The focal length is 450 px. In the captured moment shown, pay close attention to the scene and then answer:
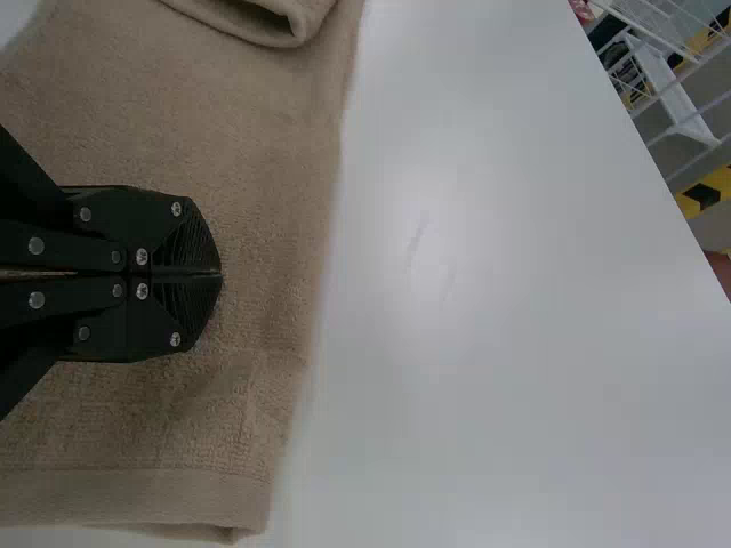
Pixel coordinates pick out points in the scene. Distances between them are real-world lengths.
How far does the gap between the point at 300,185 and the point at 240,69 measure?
3.57 inches

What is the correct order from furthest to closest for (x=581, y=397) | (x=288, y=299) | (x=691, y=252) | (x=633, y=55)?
1. (x=633, y=55)
2. (x=691, y=252)
3. (x=581, y=397)
4. (x=288, y=299)

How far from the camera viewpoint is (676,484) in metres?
0.286

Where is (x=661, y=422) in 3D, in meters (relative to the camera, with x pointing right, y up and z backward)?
(0.201, -0.105, -0.308)

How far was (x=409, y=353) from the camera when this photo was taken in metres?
0.245

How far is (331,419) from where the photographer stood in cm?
21.1

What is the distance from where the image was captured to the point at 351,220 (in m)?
0.270

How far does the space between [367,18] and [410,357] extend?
29.5 centimetres

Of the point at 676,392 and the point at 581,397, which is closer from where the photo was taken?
the point at 581,397

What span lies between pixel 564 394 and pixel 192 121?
0.271 metres

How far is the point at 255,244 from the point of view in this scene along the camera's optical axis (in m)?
0.221

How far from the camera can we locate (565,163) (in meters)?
0.418

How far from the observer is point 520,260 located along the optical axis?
0.321 meters

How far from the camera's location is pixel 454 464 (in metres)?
0.226

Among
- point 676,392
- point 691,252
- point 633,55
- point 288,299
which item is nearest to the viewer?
point 288,299

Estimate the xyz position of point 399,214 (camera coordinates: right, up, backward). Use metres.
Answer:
(0.018, 0.037, -0.290)

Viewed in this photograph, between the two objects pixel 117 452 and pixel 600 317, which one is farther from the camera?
pixel 600 317

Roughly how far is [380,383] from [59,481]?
13.7 cm

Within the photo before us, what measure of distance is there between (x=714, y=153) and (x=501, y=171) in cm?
203.9

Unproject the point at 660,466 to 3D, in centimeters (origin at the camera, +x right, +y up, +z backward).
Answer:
(18.7, -12.6, -28.8)

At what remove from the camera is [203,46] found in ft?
0.880

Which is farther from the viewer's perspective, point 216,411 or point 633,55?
point 633,55

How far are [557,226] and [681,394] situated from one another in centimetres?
15.5
